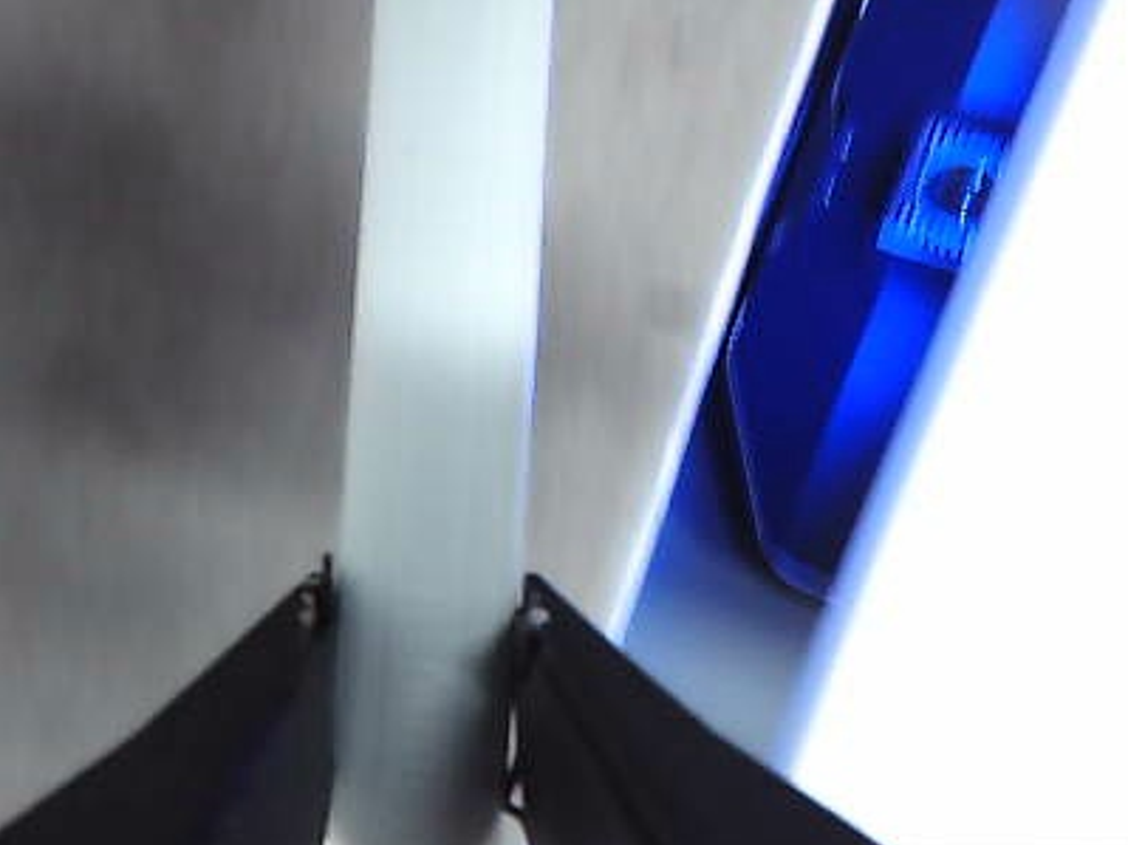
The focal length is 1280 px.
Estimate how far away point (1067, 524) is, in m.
0.228
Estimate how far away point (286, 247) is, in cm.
24.6
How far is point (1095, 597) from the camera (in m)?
0.228
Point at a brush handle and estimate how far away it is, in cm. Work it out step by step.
Position in the image: (456, 247)
Endpoints: (352, 353), (536, 366)
Apparent size = sqrt((536 - 352)**2 + (366 - 353)**2) = 184 px
Actual size ~ 1.7 cm
Depth = focal length * actual size / apparent size = 1280 * 1.7 / 184 = 11.8 cm
